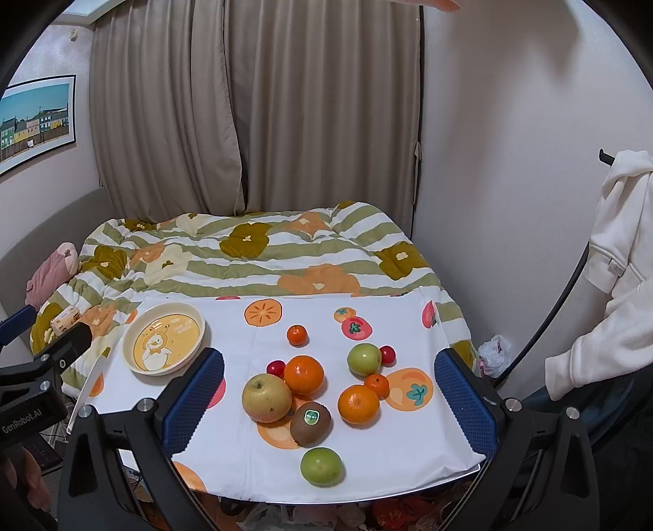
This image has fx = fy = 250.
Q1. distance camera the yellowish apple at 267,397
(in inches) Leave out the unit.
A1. 11.7

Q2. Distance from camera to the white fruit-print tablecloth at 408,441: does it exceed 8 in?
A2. Yes

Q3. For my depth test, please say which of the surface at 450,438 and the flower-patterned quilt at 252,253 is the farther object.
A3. flower-patterned quilt at 252,253

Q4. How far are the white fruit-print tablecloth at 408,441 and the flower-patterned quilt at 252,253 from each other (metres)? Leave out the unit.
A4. 0.922

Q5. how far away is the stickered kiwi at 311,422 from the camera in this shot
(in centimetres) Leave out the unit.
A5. 28.7

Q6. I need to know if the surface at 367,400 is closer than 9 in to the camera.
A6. No

